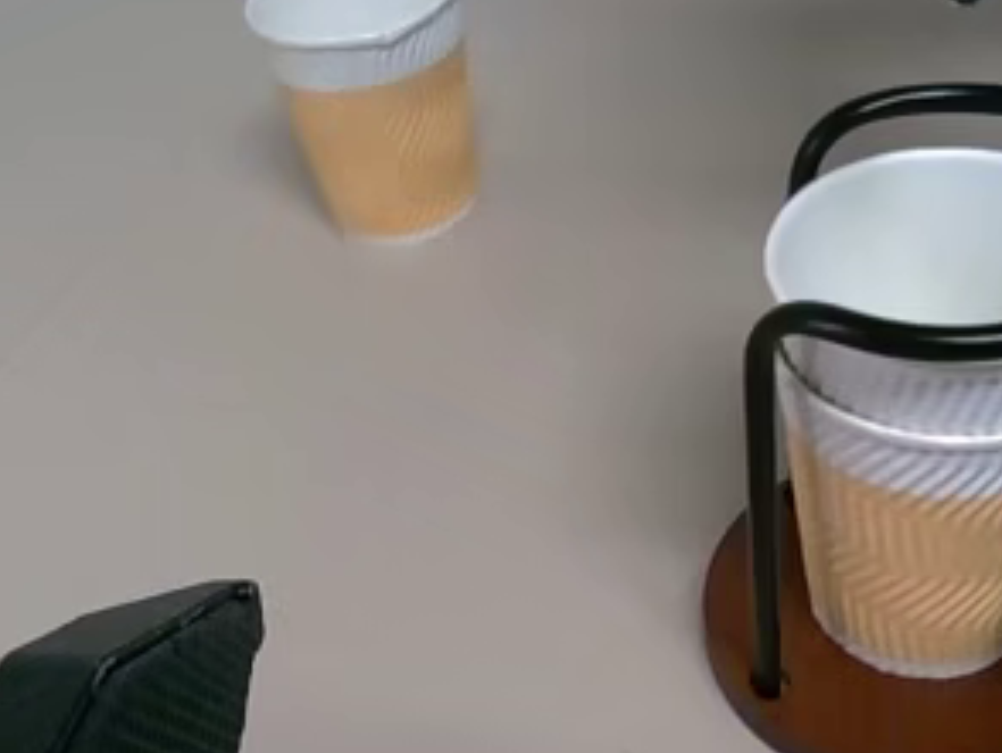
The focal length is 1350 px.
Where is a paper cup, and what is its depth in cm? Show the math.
Position in the image: (407, 172)
Opposite edges: (290, 99), (467, 85)
Size in pixels = √((467 - 290)² + (99 - 85)²) = 178 px
Real size ≈ 5.9 cm
Distance from the camera = focal length × real size / size in pixels = 1350 × 5.9 / 178 = 44.7 cm
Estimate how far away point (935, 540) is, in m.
0.265
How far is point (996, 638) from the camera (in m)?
0.295
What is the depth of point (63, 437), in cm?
42.2
